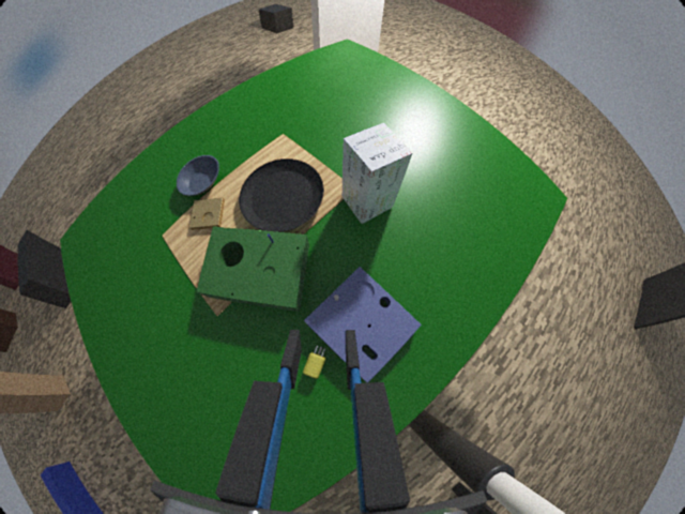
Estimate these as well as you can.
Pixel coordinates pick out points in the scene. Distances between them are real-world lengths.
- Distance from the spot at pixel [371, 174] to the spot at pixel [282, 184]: 24.8 centimetres
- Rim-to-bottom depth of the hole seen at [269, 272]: 0.3 centimetres
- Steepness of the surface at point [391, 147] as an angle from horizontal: 0°
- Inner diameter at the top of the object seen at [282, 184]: 17.4 centimetres
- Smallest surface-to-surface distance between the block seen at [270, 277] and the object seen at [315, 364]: 6.7 centimetres
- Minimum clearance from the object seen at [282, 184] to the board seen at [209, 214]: 4.2 centimetres
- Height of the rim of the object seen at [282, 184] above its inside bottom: 1.6 centimetres
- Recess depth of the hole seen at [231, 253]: 4.6 centimetres
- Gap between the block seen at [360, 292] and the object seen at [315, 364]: 0.8 centimetres
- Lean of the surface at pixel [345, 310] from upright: 90°
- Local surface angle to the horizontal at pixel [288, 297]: 0°
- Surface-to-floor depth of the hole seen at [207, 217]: 0.5 centimetres
